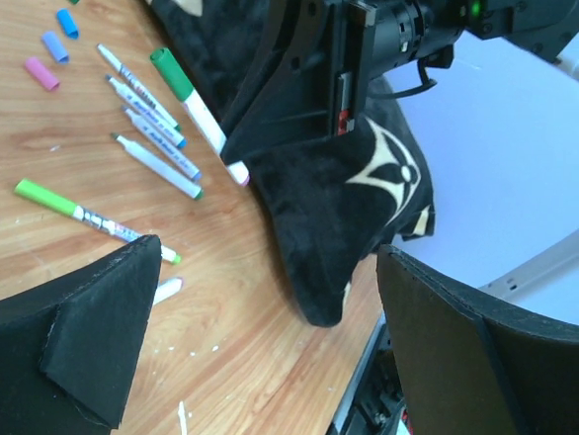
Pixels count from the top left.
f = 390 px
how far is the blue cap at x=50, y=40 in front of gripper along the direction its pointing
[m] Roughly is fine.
Around 0.27 metres
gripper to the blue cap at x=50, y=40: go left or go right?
Left
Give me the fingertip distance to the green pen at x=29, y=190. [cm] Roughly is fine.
Around 21 centimetres
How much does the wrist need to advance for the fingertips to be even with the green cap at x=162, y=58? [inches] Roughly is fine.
Around 4 inches
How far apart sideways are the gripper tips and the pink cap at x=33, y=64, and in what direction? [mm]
Left 215 millimetres
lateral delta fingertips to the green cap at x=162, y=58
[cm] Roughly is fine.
Left 6 centimetres
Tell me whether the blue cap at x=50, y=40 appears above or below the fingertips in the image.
Above
